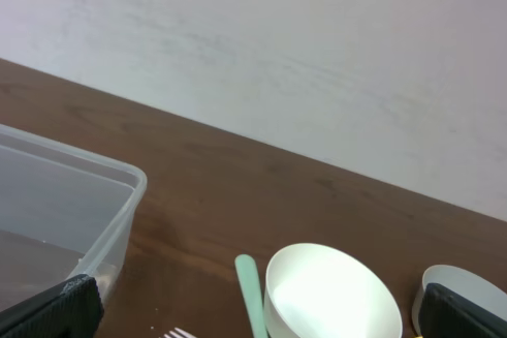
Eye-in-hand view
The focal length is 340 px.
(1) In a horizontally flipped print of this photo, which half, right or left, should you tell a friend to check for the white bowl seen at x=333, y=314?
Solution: left
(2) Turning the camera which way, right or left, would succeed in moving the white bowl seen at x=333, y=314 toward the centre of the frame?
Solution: right
